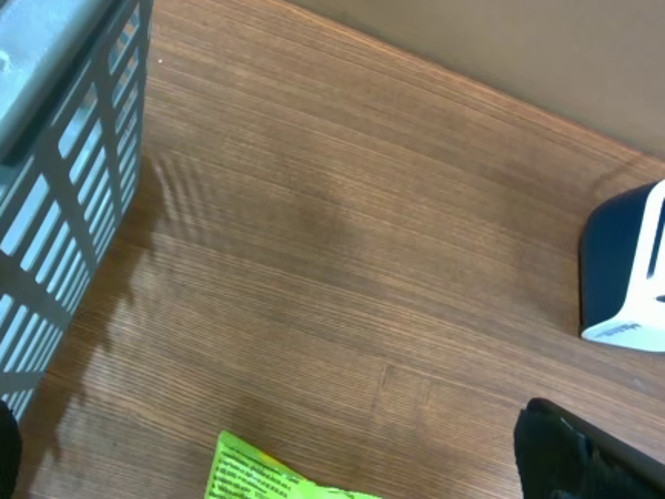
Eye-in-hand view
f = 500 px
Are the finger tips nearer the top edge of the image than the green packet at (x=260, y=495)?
yes
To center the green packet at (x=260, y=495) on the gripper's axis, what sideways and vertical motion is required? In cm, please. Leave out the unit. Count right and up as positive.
[-0.5, -20.1]
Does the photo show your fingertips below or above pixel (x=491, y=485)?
above
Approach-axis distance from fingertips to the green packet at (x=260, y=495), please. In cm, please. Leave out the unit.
14.2
